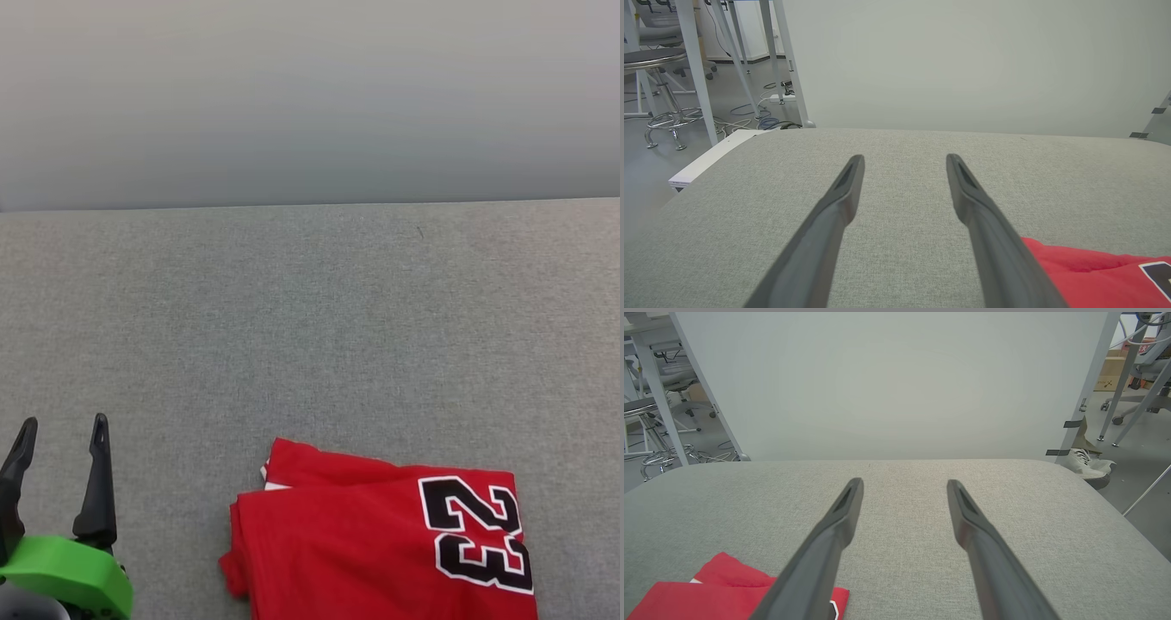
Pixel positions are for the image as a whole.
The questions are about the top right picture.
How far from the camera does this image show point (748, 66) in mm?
2507

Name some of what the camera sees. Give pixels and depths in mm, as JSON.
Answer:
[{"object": "garment", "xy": [1093, 274], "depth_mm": 198}]

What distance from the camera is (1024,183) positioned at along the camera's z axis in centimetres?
32.0

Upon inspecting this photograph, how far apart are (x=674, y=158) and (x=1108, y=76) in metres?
1.836

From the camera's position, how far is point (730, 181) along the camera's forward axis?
12.99 inches

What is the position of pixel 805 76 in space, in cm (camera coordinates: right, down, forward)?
(-30.3, -22.9, 67.8)

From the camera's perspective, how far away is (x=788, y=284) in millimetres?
52

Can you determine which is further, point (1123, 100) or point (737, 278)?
point (1123, 100)

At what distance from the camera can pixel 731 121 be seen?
1.331 meters

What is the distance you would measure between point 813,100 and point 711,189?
0.470m

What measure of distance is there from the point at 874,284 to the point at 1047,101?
709mm

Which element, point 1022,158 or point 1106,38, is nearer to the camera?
point 1022,158

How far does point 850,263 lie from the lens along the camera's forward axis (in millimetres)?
219

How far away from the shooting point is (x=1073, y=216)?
0.270 meters

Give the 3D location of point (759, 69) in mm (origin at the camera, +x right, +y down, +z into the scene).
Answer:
(-1634, -908, 2425)

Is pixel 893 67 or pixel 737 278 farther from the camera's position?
pixel 893 67

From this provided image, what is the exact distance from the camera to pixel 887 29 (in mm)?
571

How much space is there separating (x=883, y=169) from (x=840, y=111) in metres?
0.457
